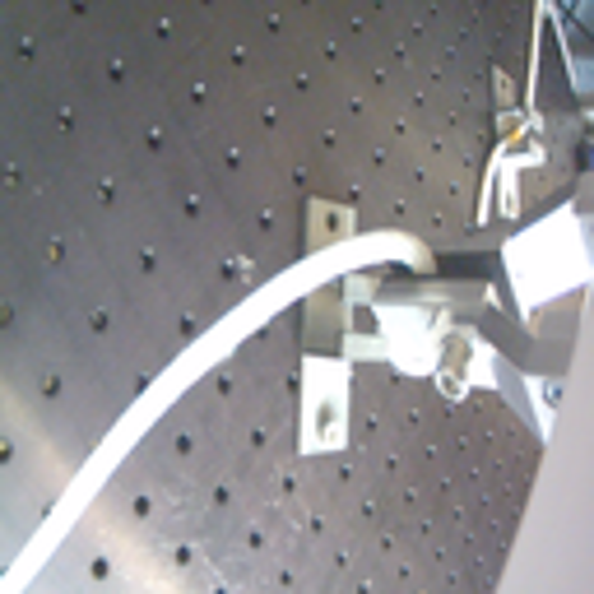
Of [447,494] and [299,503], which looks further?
[447,494]

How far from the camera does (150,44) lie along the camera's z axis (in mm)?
175

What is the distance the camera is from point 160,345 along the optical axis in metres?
0.177

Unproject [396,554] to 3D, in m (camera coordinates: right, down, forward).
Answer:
(0.058, 0.108, 0.254)

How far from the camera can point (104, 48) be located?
164mm

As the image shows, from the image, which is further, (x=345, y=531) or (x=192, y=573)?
(x=345, y=531)

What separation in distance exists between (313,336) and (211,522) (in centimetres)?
7.5

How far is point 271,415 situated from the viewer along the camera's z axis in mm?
207

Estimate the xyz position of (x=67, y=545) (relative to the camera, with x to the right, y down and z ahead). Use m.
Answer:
(-0.080, 0.067, 0.153)

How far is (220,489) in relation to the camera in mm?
196

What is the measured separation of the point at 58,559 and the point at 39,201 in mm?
94

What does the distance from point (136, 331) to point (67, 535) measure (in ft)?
0.202

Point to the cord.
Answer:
[243,317]

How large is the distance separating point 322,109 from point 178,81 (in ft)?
0.243

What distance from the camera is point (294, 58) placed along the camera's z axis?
21.7 cm

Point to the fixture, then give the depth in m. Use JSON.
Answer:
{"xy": [331, 313], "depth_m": 0.222}

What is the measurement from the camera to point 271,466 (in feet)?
0.677

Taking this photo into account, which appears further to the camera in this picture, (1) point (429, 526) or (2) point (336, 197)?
(1) point (429, 526)

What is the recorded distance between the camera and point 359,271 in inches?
9.45
